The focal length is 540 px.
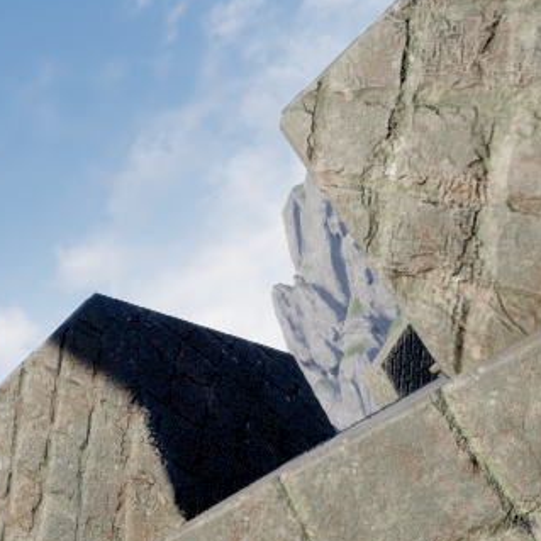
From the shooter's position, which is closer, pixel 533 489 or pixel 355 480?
pixel 533 489

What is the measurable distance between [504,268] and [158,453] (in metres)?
1.47

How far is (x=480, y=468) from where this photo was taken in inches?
50.9

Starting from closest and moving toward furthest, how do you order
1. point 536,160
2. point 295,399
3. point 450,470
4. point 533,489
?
point 533,489 < point 450,470 < point 536,160 < point 295,399

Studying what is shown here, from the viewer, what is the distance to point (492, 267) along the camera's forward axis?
1.51 meters

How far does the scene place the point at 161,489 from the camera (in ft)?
7.22

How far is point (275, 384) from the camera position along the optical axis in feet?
9.81

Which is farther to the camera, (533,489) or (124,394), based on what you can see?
(124,394)

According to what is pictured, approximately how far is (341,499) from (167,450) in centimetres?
97

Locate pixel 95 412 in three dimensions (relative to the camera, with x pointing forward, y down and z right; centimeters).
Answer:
(240, 59, -76)

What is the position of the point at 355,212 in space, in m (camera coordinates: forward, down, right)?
(1.70, -0.19, 0.26)

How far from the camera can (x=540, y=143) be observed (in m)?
1.42

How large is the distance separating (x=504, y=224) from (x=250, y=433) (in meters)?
1.61

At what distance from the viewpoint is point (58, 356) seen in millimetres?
2537

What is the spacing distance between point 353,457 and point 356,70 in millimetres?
1103

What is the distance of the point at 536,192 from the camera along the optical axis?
4.70 feet

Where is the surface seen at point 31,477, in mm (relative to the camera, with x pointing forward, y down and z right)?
(2672, 959, -1145)

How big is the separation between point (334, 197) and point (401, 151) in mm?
251

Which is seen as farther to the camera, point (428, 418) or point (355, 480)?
point (355, 480)

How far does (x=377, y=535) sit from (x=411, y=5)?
1418mm

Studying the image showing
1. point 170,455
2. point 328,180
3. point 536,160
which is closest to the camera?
point 536,160

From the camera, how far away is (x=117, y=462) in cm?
234

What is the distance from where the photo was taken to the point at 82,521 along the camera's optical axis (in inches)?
97.3
